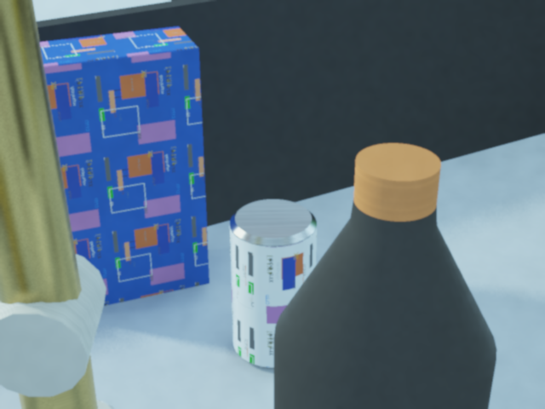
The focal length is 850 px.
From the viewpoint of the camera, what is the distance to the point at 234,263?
0.641 metres

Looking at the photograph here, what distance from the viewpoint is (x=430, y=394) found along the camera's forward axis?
0.302 meters

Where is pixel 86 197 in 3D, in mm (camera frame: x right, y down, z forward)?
(-152, -6, 691)

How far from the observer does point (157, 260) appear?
2.440ft

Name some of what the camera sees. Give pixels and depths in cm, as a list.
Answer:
- can (267,271): 62.3 cm

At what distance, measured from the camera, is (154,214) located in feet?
2.366

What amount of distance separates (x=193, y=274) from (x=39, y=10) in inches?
161.27

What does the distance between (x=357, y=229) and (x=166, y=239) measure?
450 millimetres

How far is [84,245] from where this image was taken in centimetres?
71.1

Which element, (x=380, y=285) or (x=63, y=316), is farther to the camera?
(x=63, y=316)

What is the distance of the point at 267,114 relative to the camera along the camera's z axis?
0.971m

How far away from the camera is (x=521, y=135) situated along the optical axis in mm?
1202

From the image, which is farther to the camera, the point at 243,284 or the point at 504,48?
the point at 504,48

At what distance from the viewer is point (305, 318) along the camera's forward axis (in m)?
0.319

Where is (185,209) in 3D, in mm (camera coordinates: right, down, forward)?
(-75, 4, 730)

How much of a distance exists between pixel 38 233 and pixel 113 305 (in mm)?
294

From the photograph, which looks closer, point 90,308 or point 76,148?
point 90,308

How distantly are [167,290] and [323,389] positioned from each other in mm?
469
